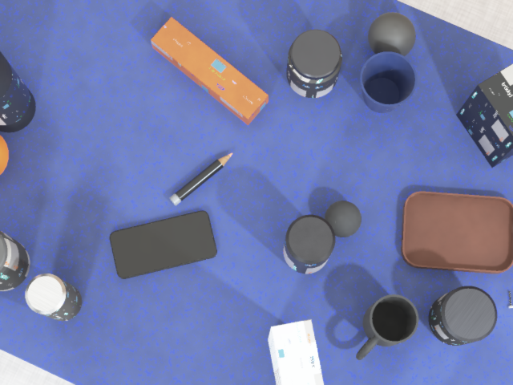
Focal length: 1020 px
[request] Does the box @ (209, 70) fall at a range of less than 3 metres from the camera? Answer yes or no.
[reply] yes
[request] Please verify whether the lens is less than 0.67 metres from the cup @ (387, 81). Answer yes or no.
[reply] no
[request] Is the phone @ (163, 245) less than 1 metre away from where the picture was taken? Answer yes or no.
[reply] no
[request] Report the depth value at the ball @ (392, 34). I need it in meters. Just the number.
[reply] 1.46
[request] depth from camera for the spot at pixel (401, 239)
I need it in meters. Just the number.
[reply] 1.47
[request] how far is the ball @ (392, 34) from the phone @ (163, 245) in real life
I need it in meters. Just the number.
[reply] 0.44
